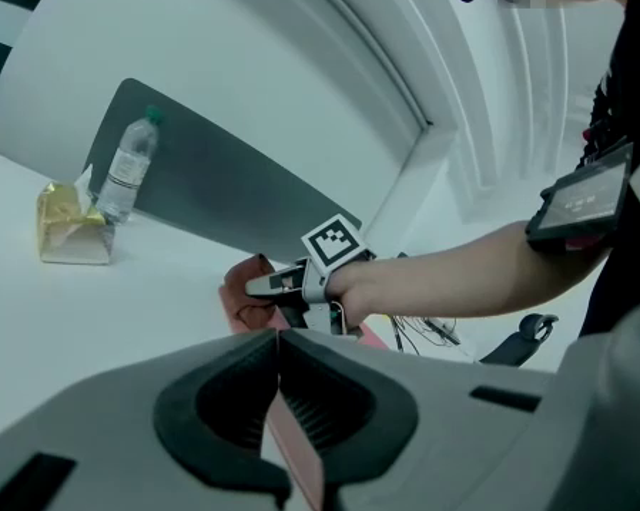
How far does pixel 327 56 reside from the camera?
0.650 m

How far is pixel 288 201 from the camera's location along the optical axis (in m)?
0.556

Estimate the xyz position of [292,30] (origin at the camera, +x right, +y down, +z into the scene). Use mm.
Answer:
(-60, -804, 528)

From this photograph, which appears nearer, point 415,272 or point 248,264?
point 415,272

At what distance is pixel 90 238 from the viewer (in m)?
0.171

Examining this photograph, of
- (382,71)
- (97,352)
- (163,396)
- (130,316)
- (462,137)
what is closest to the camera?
(163,396)

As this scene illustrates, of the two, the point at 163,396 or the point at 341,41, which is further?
the point at 341,41

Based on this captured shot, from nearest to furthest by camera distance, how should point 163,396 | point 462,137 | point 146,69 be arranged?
point 163,396
point 146,69
point 462,137

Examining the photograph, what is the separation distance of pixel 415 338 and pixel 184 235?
0.871m

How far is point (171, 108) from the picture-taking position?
285 mm

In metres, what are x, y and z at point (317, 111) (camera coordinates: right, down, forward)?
(0.006, -0.570, 0.748)

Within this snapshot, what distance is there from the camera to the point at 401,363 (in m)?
0.079

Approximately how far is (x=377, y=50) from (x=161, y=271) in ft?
3.932

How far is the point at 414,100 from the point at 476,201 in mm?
1316

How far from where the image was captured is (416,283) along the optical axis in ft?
0.787

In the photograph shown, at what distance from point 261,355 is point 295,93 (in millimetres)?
861

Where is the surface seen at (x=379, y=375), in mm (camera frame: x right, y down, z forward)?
(21, 41, 71)

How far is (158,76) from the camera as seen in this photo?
382 millimetres

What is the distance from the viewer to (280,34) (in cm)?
51.4

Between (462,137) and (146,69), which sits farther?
(462,137)

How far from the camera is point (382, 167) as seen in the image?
1125 millimetres

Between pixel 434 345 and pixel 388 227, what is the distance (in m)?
0.653

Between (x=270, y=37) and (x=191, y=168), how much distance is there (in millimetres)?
591
